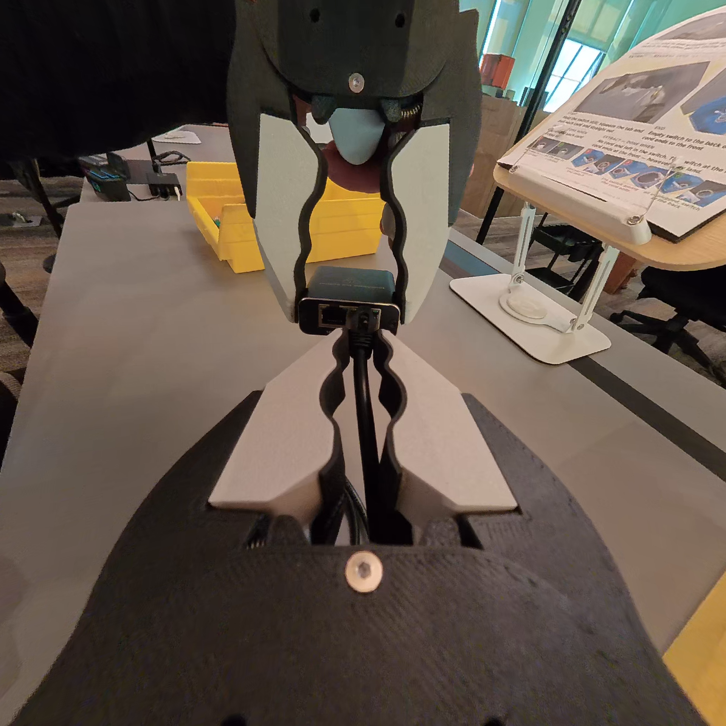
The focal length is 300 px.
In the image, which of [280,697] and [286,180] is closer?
[280,697]

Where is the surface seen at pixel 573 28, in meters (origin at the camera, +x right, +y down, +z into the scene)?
(2.694, -4.289, 3.906)

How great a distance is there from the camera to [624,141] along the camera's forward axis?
36.4cm

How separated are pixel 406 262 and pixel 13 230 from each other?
292.5 centimetres

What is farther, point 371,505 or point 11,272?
point 11,272

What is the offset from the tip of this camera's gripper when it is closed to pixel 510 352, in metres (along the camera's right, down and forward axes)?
(0.201, 0.001, 0.263)

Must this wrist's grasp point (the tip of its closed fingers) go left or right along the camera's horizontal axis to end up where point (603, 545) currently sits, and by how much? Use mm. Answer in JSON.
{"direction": "right", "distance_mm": 45}

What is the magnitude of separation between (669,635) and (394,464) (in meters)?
0.29

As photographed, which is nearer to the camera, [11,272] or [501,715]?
[501,715]

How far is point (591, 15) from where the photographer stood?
380.0 cm

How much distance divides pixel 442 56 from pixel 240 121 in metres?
0.08

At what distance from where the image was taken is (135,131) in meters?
0.21

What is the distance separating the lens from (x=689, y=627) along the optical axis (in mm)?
206

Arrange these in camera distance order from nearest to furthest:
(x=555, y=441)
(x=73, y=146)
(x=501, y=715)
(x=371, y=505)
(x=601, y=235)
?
(x=501, y=715) → (x=371, y=505) → (x=73, y=146) → (x=555, y=441) → (x=601, y=235)

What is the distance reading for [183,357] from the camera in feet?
1.08

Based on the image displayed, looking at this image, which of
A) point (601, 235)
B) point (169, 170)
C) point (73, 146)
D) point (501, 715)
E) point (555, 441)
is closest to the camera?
point (501, 715)

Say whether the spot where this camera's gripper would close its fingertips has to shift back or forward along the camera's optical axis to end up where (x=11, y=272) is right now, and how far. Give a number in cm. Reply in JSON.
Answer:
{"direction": "forward", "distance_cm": 143.7}

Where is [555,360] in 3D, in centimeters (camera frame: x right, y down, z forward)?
(25.8, -0.3, 40.7)

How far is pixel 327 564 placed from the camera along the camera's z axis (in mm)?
50

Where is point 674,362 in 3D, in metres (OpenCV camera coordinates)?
(0.461, -0.001, 0.451)

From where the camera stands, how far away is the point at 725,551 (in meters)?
0.25

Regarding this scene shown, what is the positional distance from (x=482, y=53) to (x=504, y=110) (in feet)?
11.40

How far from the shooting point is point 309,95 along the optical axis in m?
0.12

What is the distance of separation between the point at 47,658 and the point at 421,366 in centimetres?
24.9

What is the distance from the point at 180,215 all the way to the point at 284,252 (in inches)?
23.38

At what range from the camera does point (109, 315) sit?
1.180 ft

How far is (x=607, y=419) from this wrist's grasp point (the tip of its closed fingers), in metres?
0.35
